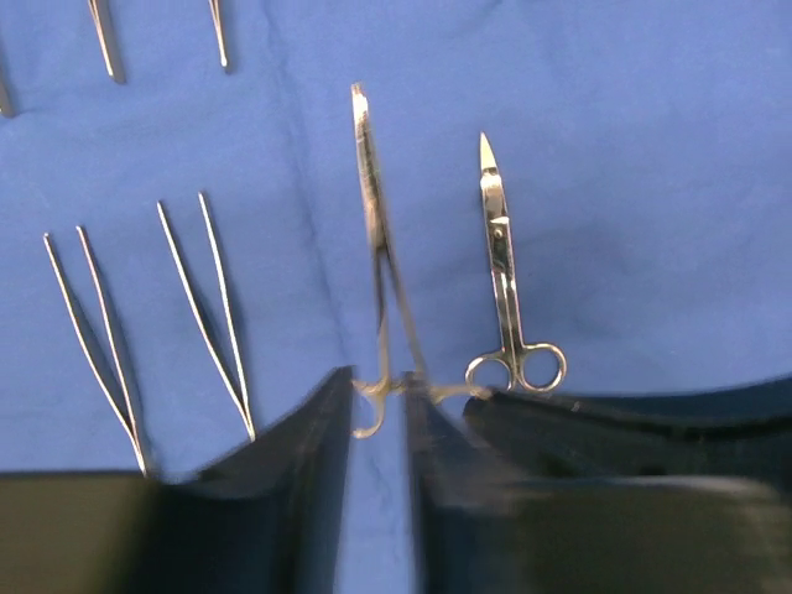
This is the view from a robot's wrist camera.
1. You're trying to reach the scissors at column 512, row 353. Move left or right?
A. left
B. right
B. right
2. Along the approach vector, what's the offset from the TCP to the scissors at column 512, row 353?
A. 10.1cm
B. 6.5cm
B. 6.5cm
